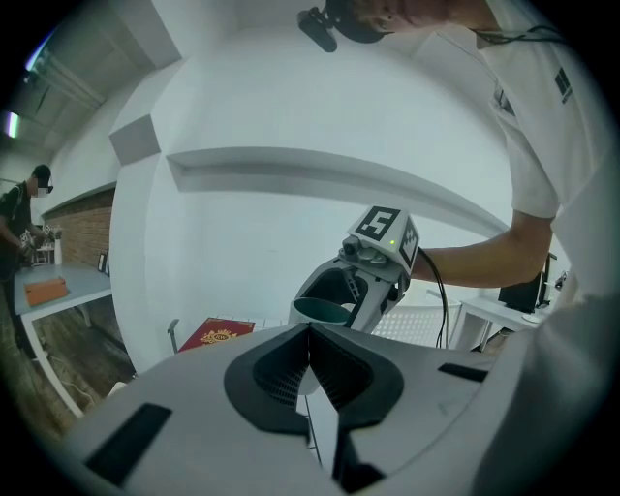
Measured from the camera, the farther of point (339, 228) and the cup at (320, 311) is point (339, 228).
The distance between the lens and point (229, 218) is 68.3 cm.
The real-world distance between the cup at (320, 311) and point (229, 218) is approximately 69.1 cm.
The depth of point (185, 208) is 65.1 cm.
